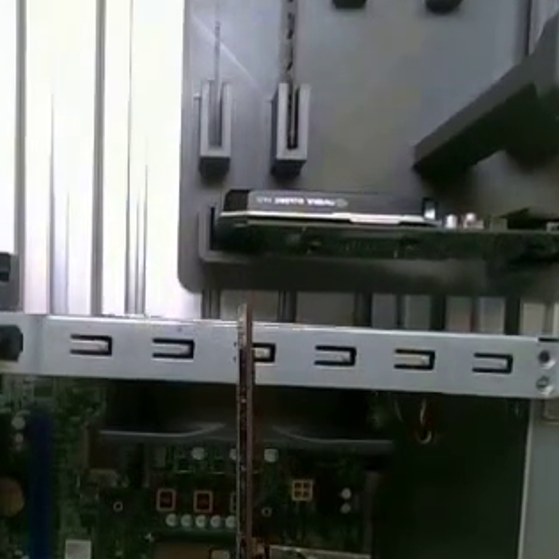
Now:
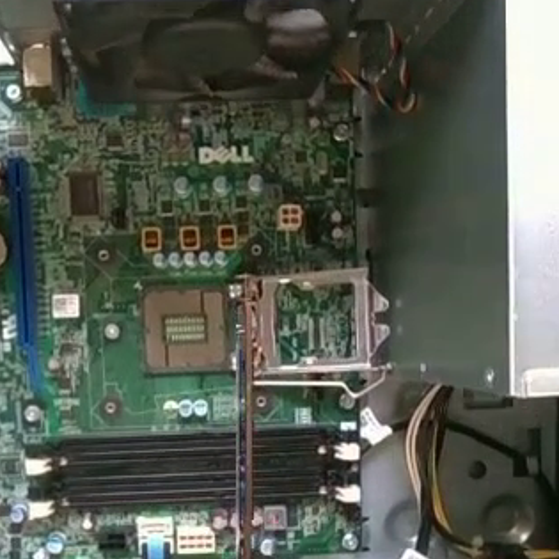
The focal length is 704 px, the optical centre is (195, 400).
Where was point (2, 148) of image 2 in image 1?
[27, 397]
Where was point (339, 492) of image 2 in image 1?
out of view
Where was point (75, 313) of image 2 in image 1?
[86, 558]
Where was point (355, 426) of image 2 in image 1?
out of view
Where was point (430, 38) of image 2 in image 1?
[451, 403]
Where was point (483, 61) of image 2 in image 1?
[499, 488]
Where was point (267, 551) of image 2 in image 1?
out of view
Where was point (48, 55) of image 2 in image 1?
hidden
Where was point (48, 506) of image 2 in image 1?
out of view
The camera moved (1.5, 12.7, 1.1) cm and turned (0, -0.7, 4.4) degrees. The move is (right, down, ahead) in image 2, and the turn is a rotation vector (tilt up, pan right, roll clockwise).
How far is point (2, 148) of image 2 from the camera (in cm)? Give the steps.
Same point in image 1: (27, 397)
Lens distortion: small
Without the rotation = (27, 397) rotated by (0, 0.7, -4.4) degrees = (36, 410)
Shift in y = 410 − 148 = 262 px
Pixels from centre = 410 − 400 = 10 px
Depth = (focal length × move down − pixels from centre × move ahead) / shift = (704 × 12.7 − 10 × 1.1) / 262 = (8940.8 − 11) / 262 = 8929.8 / 262 = 34.1 cm
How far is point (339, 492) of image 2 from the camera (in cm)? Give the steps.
Same point in image 1: out of view, so can't triangulate
Depth ≈ 34.2 cm
